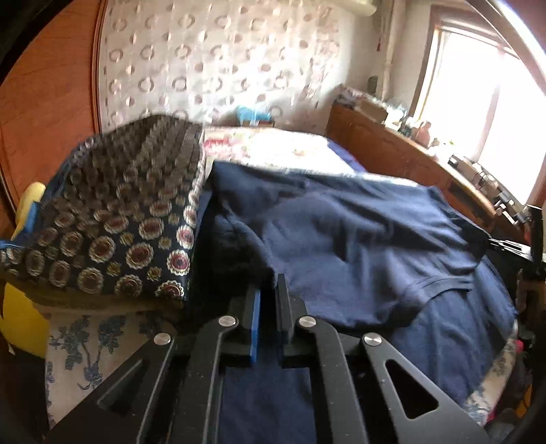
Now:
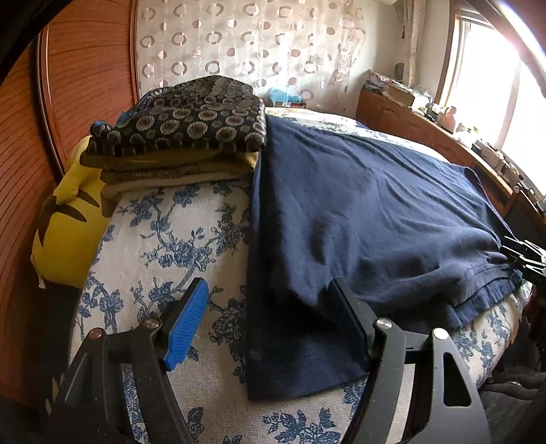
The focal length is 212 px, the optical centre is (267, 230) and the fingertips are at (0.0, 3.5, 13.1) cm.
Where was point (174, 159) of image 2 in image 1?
[85, 297]
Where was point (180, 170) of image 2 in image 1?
[97, 304]
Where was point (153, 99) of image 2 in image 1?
[71, 167]
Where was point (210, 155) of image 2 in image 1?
[119, 296]
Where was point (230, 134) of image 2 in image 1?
[134, 287]
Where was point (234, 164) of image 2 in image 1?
[153, 301]
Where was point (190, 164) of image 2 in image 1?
[106, 300]
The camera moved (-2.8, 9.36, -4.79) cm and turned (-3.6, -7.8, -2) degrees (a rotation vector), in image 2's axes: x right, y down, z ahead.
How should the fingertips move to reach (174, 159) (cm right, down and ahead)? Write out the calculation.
In image 1: (85, 297)
Lens distortion: too large to triangulate
Depth: about 15.7 cm
Right of the camera: about -7.7 cm
Down from the camera: about -5.9 cm
Offset = (right, down, depth) - fingertips = (-7.7, -5.9, 15.7) - (0.0, 3.5, 13.1) = (-7.7, -9.4, 2.6) cm
Between the fingers? no
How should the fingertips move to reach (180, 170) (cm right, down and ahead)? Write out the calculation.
In image 1: (97, 304)
Lens distortion: too large to triangulate
Depth: about 17.1 cm
Right of the camera: about -7.7 cm
Down from the camera: about -5.4 cm
Offset = (right, down, depth) - fingertips = (-7.7, -5.4, 17.1) - (0.0, 3.5, 13.1) = (-7.7, -8.9, 4.0) cm
Between the fingers? no
